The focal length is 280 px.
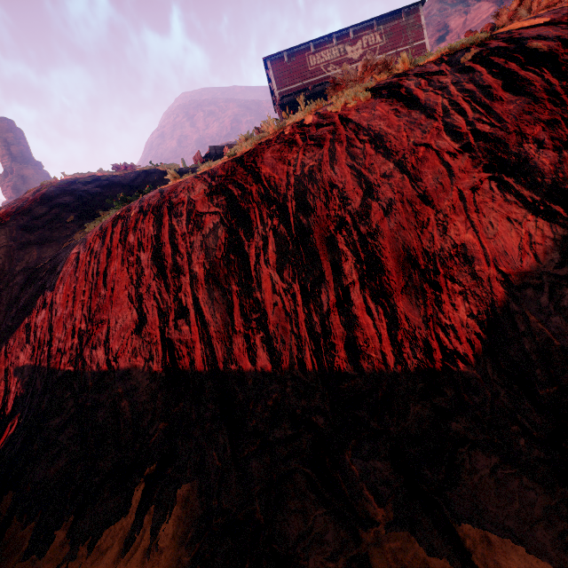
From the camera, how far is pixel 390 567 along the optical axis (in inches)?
86.0

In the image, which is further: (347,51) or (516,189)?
(347,51)

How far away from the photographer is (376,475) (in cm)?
269

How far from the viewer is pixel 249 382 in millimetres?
3674

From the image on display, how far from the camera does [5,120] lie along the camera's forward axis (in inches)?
2367

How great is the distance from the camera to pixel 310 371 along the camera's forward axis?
3.49 metres

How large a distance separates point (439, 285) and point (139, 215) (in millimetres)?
4925

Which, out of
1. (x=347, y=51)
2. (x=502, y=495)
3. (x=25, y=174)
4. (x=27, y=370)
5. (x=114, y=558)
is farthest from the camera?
(x=25, y=174)

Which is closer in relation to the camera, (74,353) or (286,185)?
(286,185)

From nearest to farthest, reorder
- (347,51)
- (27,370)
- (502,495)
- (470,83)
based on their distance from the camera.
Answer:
(502,495), (470,83), (27,370), (347,51)

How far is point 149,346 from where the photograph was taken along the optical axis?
4.31 metres

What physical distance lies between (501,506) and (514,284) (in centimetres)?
196

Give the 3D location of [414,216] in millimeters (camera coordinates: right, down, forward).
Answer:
(1548, -798, 3381)

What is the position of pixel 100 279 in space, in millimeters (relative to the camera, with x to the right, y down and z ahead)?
(-3390, -90, 5254)

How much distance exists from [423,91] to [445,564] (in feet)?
17.7

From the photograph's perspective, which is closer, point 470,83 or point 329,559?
point 329,559

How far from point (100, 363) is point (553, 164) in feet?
21.5

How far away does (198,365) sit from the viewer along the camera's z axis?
3.99 meters

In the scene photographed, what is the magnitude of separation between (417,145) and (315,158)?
52.4 inches

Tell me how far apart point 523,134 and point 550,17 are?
111 inches

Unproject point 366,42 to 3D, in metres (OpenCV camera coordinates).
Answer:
(5.32, -15.50, 18.20)

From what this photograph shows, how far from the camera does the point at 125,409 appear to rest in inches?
160

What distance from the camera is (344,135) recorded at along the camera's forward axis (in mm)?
4160
